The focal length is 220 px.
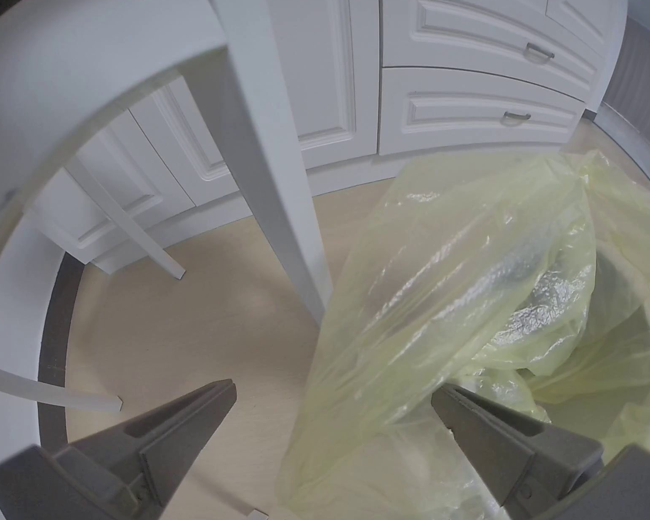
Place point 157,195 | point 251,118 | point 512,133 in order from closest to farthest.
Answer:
point 251,118 < point 157,195 < point 512,133

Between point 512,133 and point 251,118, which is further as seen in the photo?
point 512,133

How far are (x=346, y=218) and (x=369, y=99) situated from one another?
239 millimetres

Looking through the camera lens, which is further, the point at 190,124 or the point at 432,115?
the point at 432,115

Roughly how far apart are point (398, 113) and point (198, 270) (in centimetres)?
52.9

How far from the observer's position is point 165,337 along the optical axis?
37.3cm

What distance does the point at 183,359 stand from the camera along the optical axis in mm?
344

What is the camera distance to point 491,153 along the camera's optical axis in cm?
49.7

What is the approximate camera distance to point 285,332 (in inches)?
13.78

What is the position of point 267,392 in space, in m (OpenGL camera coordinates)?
(-0.091, -0.205, -0.299)

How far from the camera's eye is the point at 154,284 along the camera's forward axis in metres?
0.45

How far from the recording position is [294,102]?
318 millimetres

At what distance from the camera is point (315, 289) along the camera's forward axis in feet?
0.57

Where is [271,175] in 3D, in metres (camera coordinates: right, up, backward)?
(-0.022, 0.035, -0.086)

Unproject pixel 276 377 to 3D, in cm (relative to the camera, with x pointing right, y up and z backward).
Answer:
(-7.8, -18.3, -31.1)

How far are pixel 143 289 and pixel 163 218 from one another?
188 millimetres

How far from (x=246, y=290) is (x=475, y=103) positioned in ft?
2.06

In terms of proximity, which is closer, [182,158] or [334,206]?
[182,158]

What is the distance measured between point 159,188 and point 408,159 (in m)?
0.54

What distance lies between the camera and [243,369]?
324 millimetres

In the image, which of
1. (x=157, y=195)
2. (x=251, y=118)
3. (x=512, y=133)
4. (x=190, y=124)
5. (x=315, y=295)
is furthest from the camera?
(x=512, y=133)

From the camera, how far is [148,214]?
1.302 feet

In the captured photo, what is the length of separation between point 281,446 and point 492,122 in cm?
80.0
